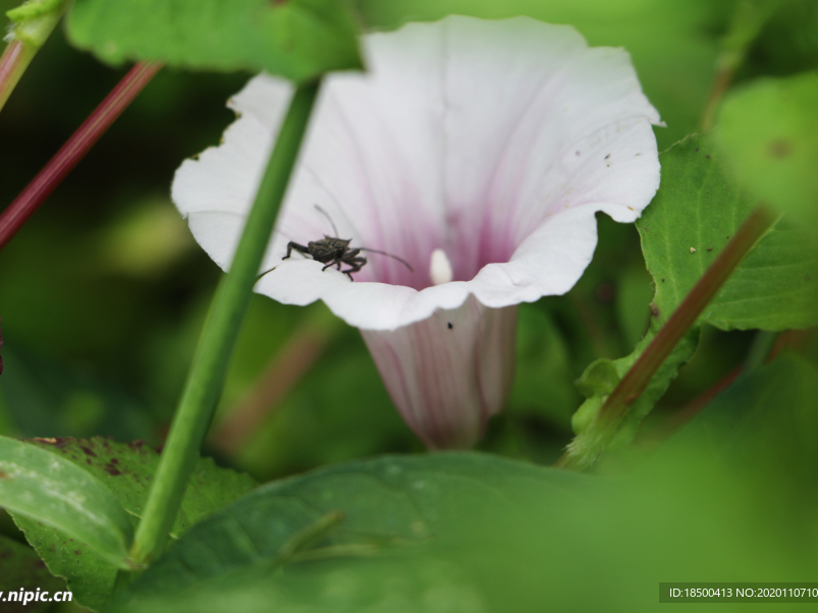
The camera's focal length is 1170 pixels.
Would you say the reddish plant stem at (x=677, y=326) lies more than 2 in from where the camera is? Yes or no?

Yes.

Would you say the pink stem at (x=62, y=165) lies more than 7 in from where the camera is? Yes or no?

No.

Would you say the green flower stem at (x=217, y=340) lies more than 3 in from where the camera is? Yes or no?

Yes.

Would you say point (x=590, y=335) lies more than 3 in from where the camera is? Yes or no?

Yes.

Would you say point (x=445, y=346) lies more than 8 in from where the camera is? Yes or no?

No.

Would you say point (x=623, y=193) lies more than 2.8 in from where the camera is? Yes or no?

Yes.

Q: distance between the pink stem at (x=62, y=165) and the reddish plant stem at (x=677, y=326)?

2.8 in.

